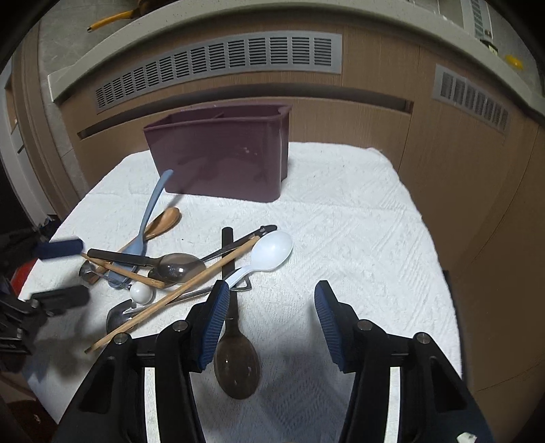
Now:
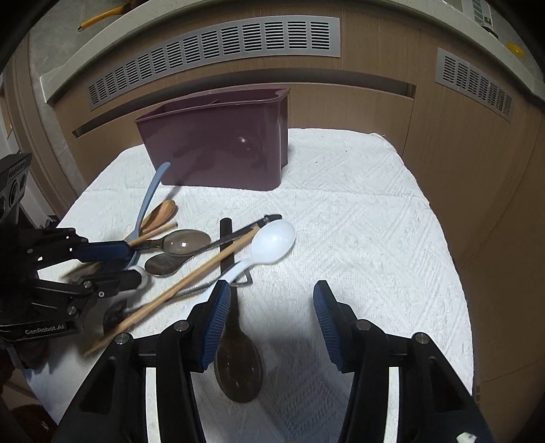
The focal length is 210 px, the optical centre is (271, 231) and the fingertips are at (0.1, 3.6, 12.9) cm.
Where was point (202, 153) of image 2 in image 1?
[205, 163]
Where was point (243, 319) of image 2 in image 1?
[242, 321]
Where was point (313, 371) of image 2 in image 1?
[306, 370]
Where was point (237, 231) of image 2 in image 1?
[237, 241]
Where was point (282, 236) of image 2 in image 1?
[280, 246]
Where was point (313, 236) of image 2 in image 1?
[309, 246]
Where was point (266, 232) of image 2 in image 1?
[265, 241]
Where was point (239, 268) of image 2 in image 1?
[239, 274]
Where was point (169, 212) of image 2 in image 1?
[173, 219]
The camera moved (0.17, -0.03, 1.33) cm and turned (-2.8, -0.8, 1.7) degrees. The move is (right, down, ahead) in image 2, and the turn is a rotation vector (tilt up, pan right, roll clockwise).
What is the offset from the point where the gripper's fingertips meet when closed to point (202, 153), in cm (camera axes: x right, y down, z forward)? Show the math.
In image 1: (205, 163)
Lens distortion: small
Without the rotation = (205, 163) rotated by (2.8, 0.8, -1.7) degrees = (205, 154)
Parallax in x = 205 - 202 = 3 px, too small to triangulate
Estimated depth ≈ 21.6 cm
Right of the camera ≈ -7.8 cm
Down from the camera ≈ -8.8 cm
From the fingertips = (right, down, depth) - fingertips = (-7.8, -8.8, 21.6) - (0.1, 3.6, 12.9) = (-7.9, -12.4, 8.7) cm
Would closing now pinch that exact spot? no
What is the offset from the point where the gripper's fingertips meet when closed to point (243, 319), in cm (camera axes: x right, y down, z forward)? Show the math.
In image 1: (242, 321)
Lens distortion: small
Without the rotation = (242, 321) rotated by (2.8, 0.8, -1.7) degrees = (248, 310)
Parallax in y = 310 - 319 = -9 px, too small to triangulate
Estimated depth ≈ 14.1 cm
Right of the camera ≈ -2.0 cm
Down from the camera ≈ 6.3 cm
From the fingertips = (right, down, depth) - fingertips = (-2.0, 6.3, 14.1) - (0.1, 3.6, 12.9) = (-2.1, 2.7, 1.2) cm
Would closing now pinch that exact spot? no
